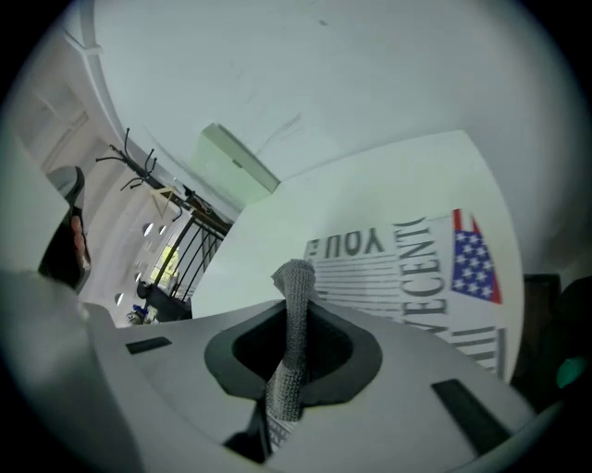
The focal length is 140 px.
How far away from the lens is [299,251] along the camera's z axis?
9.10 inches

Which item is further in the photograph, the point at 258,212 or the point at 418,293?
the point at 258,212

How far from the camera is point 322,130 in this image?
273 mm

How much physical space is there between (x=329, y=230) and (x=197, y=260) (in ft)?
10.967

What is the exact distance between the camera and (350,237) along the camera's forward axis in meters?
0.134

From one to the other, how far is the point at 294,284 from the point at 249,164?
0.463 meters

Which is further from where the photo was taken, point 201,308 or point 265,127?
point 201,308

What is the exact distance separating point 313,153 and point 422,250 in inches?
13.58

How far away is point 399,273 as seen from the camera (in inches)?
3.42

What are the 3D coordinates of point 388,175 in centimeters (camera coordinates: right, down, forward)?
(14.3, -8.9, 18.6)

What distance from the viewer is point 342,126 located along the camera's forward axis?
0.243 meters

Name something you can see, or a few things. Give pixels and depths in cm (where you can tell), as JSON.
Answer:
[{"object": "flag", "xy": [436, 269]}, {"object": "grey knitted cloth", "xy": [297, 276], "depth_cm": 9.6}]

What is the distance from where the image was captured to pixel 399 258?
0.092 m

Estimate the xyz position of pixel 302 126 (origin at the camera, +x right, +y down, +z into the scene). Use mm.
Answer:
(14, -252, 281)

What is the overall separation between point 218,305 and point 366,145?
51.6cm

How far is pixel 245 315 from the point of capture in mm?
74

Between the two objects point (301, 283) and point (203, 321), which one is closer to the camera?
point (203, 321)

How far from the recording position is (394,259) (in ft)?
0.311
